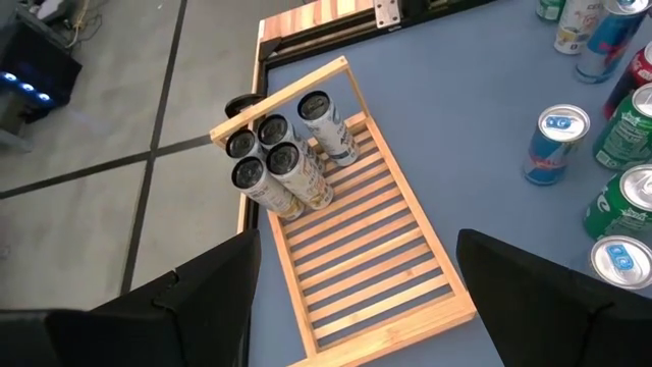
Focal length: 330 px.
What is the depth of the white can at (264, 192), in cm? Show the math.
Actual span: about 4.6 cm
Endpoints: (256, 201), (276, 181)
Span in pixels = sqrt((276 - 256)^2 + (201 - 181)^2) = 28 px
Distance from the camera = focal length * actual span / span in pixels = 330 * 4.6 / 28 = 54.2 cm
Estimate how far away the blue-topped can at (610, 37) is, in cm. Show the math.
Actual span: about 5.1 cm
Endpoints: (595, 29), (627, 46)
Span in pixels = sqrt((627 - 595)^2 + (46 - 29)^2) = 36 px
Distance from the camera = focal length * actual span / span in pixels = 330 * 5.1 / 36 = 46.7 cm
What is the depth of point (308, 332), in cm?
51.5
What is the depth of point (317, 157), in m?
0.600
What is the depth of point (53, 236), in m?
2.251
